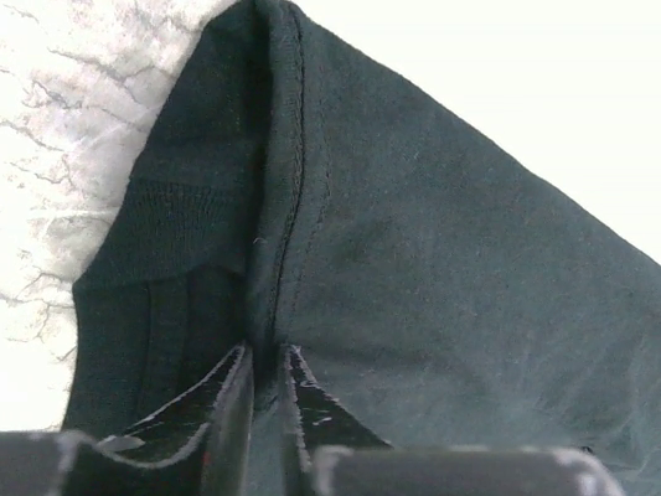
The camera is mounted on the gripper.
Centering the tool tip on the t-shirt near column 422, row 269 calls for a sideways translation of 4.9 centimeters right.
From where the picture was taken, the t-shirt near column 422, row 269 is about 15.2 centimeters away.
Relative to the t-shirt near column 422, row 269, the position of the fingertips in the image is lower.
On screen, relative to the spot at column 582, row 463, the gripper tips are higher.
